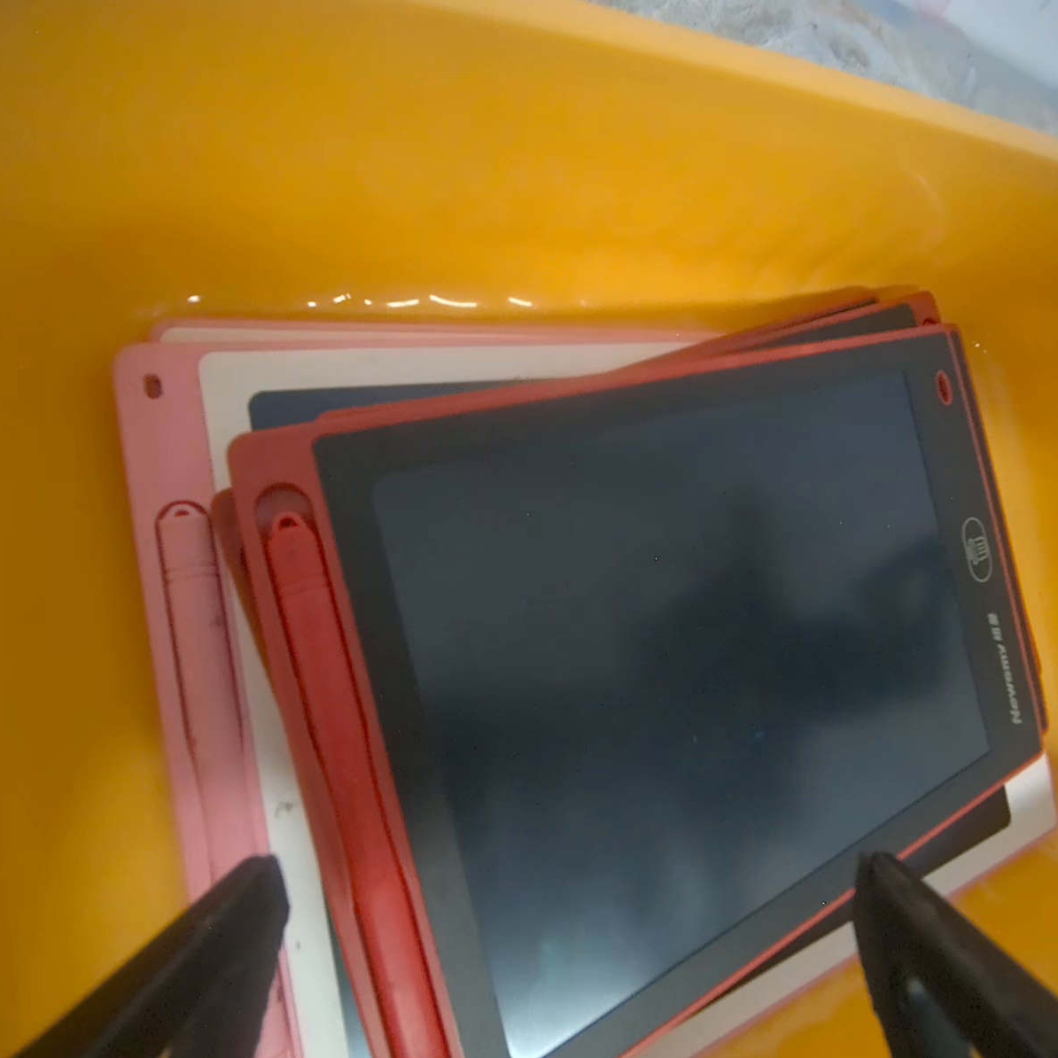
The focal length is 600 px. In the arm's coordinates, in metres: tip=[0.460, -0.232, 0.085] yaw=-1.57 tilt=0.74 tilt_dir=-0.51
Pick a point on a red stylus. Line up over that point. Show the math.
Red stylus: at (385, 917)
Spot straight below the gripper: (502, 817)
Gap right in the picture ≈ -0.023 m
Gap up in the picture ≈ -0.016 m
Picture right, in the arm's axes = (cos(yaw), sin(yaw)) = (cos(-1.57), sin(-1.57)) = (0.001, -1.000)
Picture up, in the arm's axes = (-sin(yaw), cos(yaw)) = (1.000, 0.001)
Move = gap right × picture right + gap up × picture up = -0.023 × (0.001, -1.000) + (-0.016) × (1.000, 0.001) = (-0.016, 0.023) m
Goal = tip + move = (0.460, -0.232) + (-0.016, 0.023) = (0.444, -0.209) m
Length of the move = √((-0.016)² + 0.023²) = 0.028 m
Lined up to begin with (within 0.02 m)? 0.028 ≥ 0.02, so no
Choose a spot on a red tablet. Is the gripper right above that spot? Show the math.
Red tablet: at (651, 670)
Spot straight below the gripper: (502, 817)
Gap right in the picture ≈ 0.039 m
Gap up in the picture ≈ 0.028 m
Picture right, in the arm's axes = (cos(yaw), sin(yaw)) = (cos(-1.57), sin(-1.57)) = (0.001, -1.000)
Picture up, in the arm's axes = (-sin(yaw), cos(yaw)) = (1.000, 0.001)
Move = gap right × picture right + gap up × picture up = 0.039 × (0.001, -1.000) + 0.028 × (1.000, 0.001) = (0.028, -0.039) m
Goal = tip + move = (0.460, -0.232) + (0.028, -0.039) = (0.488, -0.271) m
Length of the move = √(0.028² + (-0.039)²) = 0.048 m
Lined up (within 0.02 m)? 0.048 ≥ 0.02, so no
